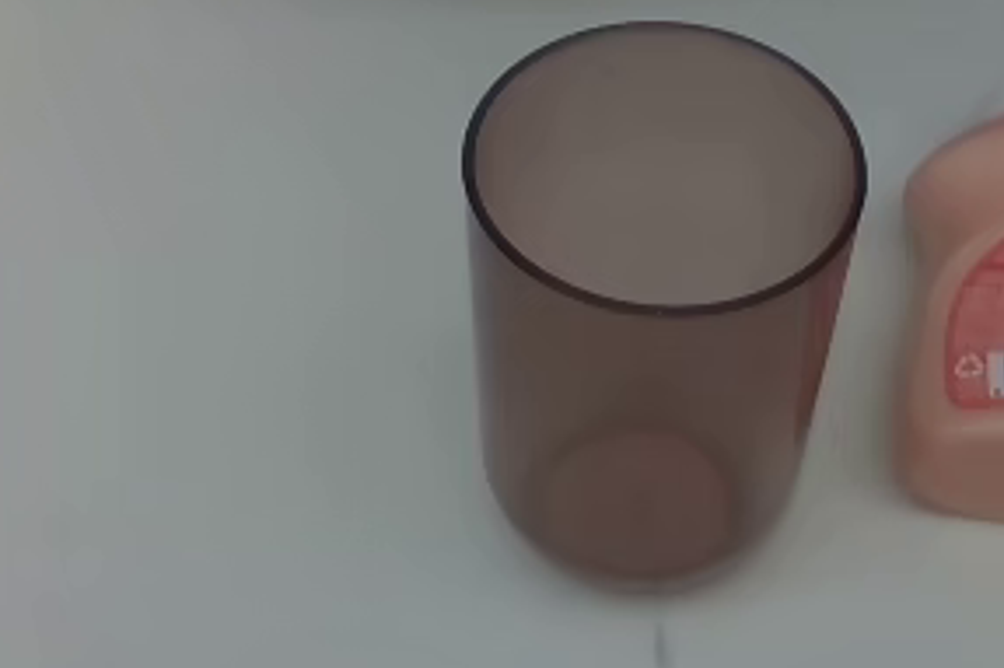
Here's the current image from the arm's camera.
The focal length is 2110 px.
**how wide would u say the mauve cup at pixel x=662, y=173 is**
Around 61 millimetres.

**Need the mauve cup at pixel x=662, y=173's length.**
Around 109 millimetres.

